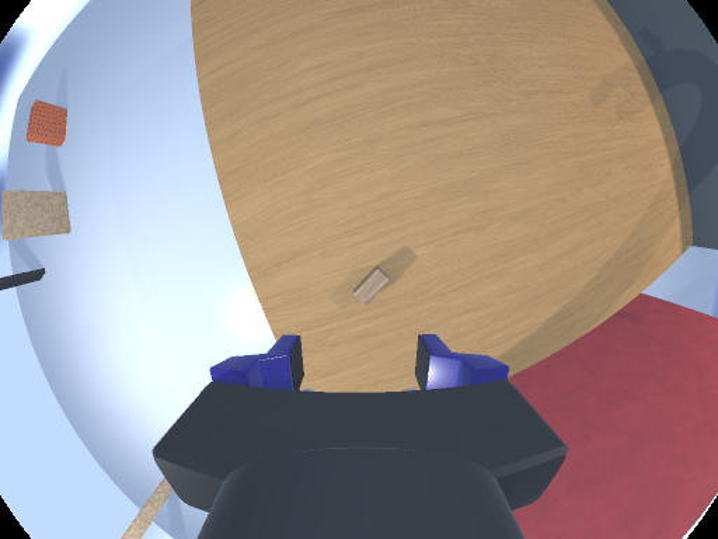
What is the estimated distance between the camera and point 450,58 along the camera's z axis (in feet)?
1.055

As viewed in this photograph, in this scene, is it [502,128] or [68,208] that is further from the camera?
[68,208]

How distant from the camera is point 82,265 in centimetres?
118.1

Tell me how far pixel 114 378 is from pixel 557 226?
2.634 metres

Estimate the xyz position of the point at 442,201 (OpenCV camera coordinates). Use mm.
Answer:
(121, -98, 361)

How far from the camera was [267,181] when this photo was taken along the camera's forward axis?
1.182 ft

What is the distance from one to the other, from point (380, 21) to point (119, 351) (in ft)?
7.318

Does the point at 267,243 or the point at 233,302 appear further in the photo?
the point at 233,302

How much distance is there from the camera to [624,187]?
34.1 cm

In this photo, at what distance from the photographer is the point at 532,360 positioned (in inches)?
15.67

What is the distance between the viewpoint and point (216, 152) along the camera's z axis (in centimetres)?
35.3

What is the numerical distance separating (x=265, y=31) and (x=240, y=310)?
1.153m

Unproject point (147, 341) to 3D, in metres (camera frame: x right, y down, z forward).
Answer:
(-1.324, 0.453, 1.241)

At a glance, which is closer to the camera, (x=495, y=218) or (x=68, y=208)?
(x=495, y=218)

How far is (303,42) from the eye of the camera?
321 mm

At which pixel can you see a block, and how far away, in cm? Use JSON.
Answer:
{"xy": [372, 285], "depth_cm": 35.3}

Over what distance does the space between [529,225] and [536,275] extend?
86 millimetres

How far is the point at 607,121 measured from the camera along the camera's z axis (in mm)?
320
